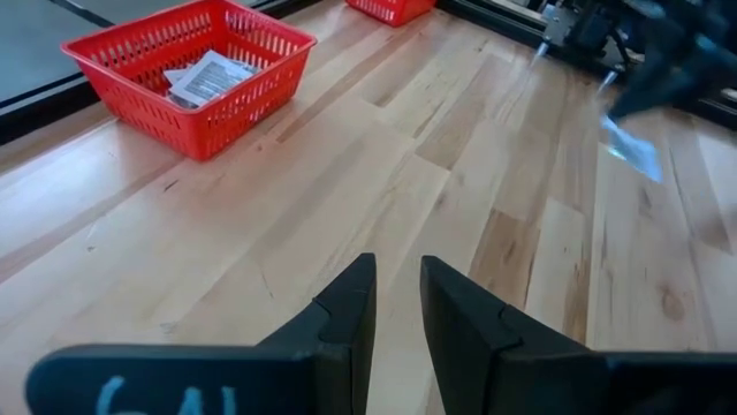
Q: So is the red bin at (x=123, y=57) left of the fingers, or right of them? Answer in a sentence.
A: To bring the tool in line with the red bin at (x=123, y=57), nudge it left.
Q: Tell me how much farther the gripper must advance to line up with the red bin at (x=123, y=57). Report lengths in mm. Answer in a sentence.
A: In the pointing direction, the distance still to close between the jaws and the red bin at (x=123, y=57) is 215 mm.
